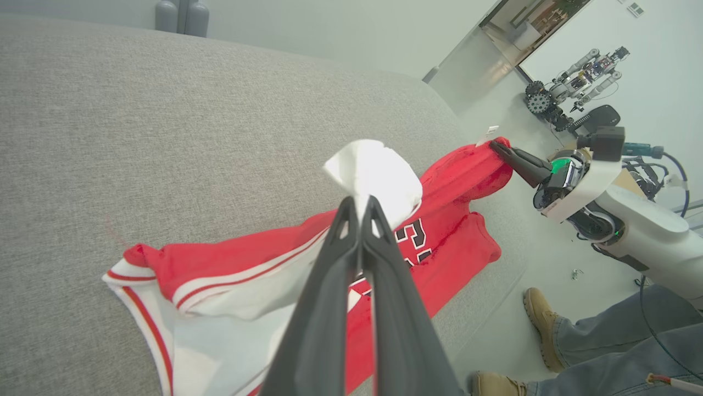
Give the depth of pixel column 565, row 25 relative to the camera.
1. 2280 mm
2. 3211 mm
2

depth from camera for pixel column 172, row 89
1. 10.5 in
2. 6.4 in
1

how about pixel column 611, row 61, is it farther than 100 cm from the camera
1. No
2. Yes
2

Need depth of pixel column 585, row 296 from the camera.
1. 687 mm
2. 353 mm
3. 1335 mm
3

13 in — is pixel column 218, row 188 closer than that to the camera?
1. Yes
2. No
1

